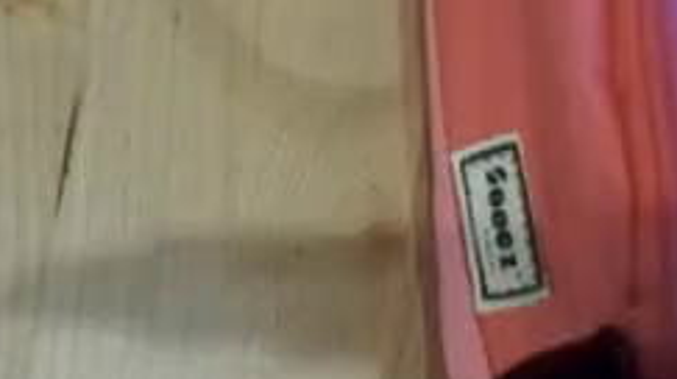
Input: From end to end, how long is the small printed label? (in cm) Leave out the unit.
Output: 3.6
